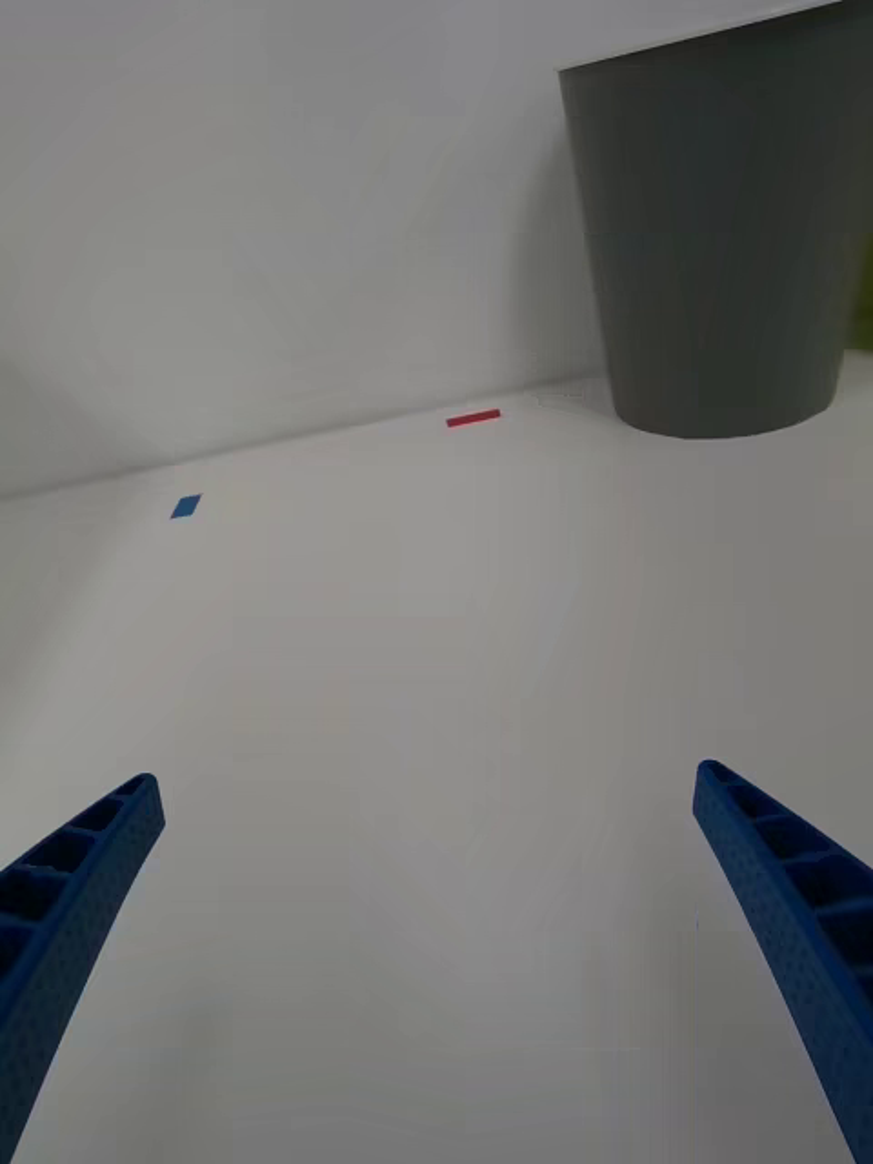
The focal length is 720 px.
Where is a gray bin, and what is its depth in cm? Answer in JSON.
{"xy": [717, 228], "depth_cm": 40.4}
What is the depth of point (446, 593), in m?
0.397
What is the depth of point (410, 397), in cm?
63.1
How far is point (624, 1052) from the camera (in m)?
0.193
